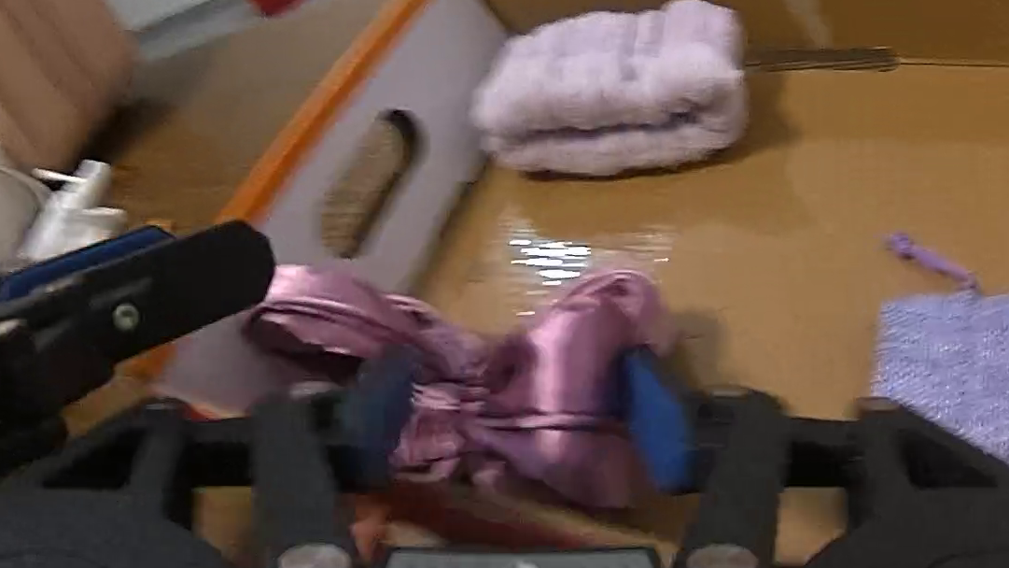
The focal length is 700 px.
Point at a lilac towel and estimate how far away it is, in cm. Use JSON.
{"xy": [613, 101], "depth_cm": 24.7}
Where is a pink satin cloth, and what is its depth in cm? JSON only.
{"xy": [520, 390], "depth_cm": 14.3}
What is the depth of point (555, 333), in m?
0.15
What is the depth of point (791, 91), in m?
0.27
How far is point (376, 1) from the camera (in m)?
0.48
